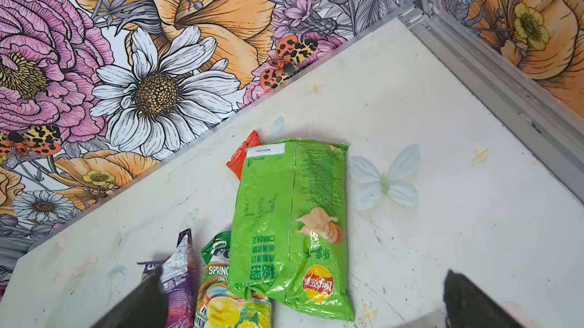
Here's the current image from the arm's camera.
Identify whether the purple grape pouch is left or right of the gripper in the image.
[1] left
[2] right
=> 1
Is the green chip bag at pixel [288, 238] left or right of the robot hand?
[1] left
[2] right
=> 1
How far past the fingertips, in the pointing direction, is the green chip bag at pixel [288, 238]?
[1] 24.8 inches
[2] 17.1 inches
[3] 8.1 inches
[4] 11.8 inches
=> 3
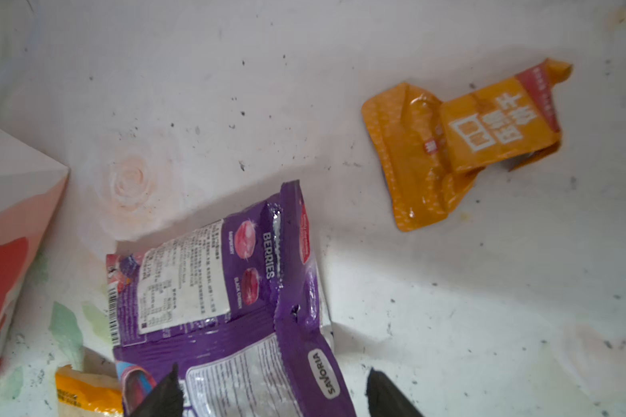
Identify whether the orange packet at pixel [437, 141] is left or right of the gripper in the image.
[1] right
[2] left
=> 1
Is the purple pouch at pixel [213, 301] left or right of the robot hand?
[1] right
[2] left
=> 2
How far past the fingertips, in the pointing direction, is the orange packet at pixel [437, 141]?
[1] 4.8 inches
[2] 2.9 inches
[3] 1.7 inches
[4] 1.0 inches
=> 2
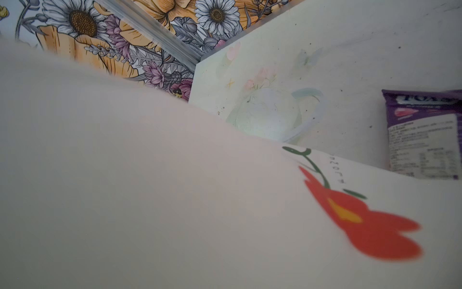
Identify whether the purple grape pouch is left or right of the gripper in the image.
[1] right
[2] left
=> 1
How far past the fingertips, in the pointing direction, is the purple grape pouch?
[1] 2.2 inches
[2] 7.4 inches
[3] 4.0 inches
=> 3
